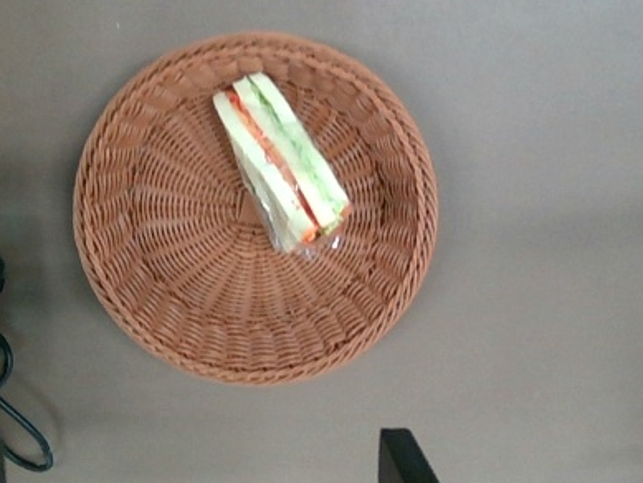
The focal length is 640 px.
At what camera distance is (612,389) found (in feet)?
2.148

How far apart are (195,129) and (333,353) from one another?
224mm

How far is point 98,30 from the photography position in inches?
20.05

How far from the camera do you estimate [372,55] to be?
53.7cm

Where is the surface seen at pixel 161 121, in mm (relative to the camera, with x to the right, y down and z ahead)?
(-134, -100, 523)

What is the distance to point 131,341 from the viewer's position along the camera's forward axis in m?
0.593

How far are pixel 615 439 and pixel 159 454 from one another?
0.460 m

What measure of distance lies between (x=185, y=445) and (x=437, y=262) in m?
0.304

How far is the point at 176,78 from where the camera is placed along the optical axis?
0.485 meters

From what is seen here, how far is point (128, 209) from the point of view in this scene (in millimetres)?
544

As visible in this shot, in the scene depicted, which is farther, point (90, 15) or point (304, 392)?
point (304, 392)

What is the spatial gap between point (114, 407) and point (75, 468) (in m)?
0.082

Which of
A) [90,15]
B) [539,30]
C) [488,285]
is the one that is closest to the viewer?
[90,15]

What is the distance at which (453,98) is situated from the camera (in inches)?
21.82

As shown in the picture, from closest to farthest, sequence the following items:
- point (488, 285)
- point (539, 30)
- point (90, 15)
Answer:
point (90, 15) → point (539, 30) → point (488, 285)

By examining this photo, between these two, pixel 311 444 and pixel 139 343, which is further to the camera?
pixel 311 444

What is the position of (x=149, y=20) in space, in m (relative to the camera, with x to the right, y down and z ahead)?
(-0.141, -0.181, 0.511)

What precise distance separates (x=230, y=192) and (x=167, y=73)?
0.119 metres

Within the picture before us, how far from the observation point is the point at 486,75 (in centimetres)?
55.1

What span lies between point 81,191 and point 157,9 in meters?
0.160

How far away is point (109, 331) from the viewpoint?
1.929ft

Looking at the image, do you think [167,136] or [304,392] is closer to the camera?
[167,136]

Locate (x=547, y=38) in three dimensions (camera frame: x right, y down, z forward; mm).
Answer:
(190, -171, 547)
